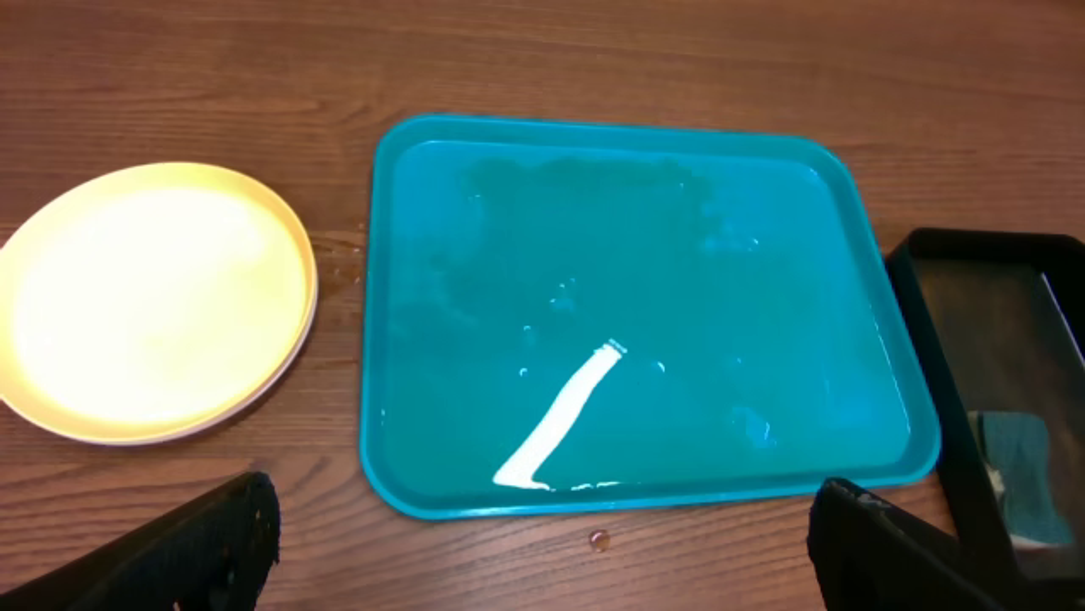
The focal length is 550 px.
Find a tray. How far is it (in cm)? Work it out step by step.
Location: (638, 350)
Opposite edges: (365, 317), (899, 317)
Size in pixels = 899 - 365 = 534 px
Actual size ≈ 40.9 cm
Depth = focal length · actual size / size in pixels = 550 · 40.9 / 534 = 42.1 cm
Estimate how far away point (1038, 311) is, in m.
0.480
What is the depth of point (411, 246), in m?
0.402
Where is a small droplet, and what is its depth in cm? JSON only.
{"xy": [600, 537], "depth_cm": 34.7}
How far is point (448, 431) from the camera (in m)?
0.354
